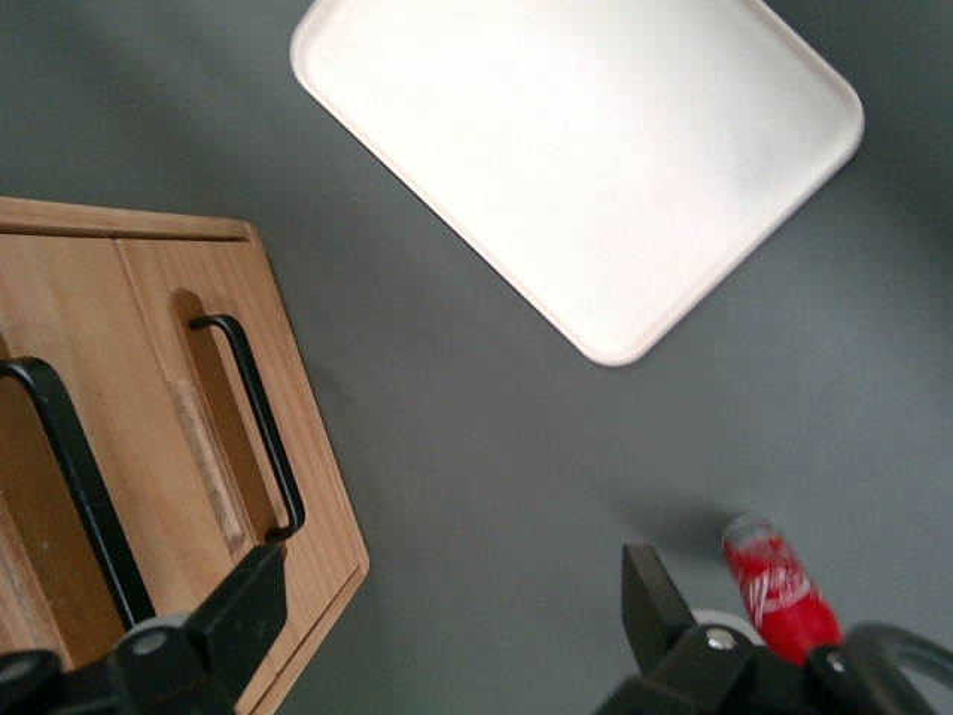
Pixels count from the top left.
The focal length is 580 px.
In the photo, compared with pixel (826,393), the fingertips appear lower.
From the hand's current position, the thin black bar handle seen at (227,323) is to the left.
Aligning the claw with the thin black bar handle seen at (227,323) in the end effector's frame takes 16.7 cm left and 4.6 cm up.
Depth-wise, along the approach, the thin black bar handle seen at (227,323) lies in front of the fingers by 24.3 cm.
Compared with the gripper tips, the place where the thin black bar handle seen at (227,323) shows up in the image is higher.
